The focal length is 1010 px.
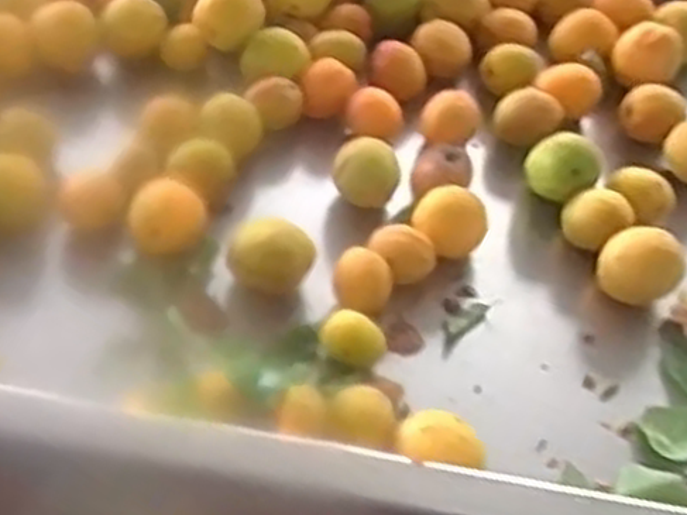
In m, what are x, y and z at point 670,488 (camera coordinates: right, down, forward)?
(0.156, 0.113, 0.522)

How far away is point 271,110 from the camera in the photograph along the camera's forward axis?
2.185 feet

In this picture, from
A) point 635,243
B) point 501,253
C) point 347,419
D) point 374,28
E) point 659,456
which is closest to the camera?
point 347,419

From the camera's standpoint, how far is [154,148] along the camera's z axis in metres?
0.605

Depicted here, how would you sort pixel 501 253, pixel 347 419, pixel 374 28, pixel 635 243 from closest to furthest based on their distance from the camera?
pixel 347 419, pixel 635 243, pixel 501 253, pixel 374 28

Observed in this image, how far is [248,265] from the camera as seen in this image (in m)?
0.550

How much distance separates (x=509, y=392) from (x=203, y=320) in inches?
6.77

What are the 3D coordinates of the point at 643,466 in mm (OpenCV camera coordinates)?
(146, 104, 529)

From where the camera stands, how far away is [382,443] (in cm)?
47.9

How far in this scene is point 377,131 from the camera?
66.9 centimetres

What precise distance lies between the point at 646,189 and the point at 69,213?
337 mm

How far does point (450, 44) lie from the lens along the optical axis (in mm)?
715

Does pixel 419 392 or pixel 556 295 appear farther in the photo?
pixel 556 295

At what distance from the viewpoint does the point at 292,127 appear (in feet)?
2.292

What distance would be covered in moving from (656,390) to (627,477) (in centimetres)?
6.0

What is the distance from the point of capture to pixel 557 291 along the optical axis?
634 millimetres

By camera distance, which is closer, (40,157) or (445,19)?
(40,157)

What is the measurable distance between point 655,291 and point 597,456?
110 mm

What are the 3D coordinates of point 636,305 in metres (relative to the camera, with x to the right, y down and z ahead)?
(0.160, 0.027, 0.599)

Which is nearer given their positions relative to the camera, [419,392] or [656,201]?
[419,392]

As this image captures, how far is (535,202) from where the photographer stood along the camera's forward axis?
2.136ft

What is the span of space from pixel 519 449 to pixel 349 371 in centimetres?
9.3

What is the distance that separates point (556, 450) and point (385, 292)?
11.8 cm
